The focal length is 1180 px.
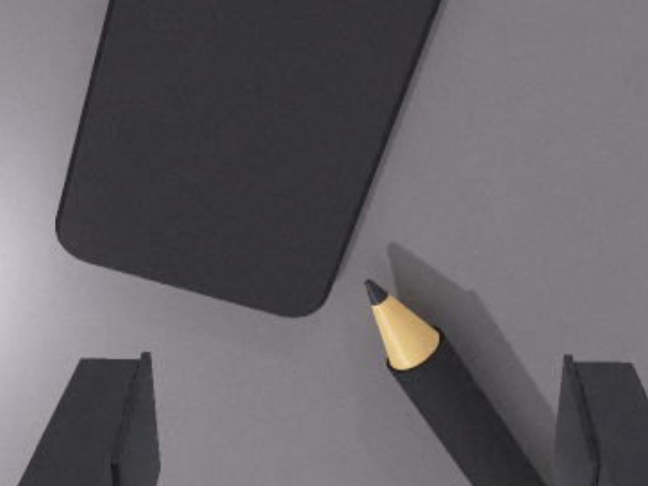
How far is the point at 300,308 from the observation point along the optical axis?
1.021ft

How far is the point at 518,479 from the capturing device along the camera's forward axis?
0.329m

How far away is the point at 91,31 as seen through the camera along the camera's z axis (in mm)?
283

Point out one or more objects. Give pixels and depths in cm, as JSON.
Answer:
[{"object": "phone", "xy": [274, 13], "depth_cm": 27.0}, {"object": "marker", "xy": [477, 442], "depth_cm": 32.0}]

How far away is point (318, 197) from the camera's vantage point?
29.4 centimetres

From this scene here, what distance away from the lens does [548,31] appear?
0.277 metres

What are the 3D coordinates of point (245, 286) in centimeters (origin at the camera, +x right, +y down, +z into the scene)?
(-2.0, 1.1, 30.9)

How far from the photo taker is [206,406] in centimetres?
34.0

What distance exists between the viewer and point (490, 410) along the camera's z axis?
32.3 cm

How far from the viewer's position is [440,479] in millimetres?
350

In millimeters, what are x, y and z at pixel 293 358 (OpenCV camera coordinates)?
(-8, 32, 330)
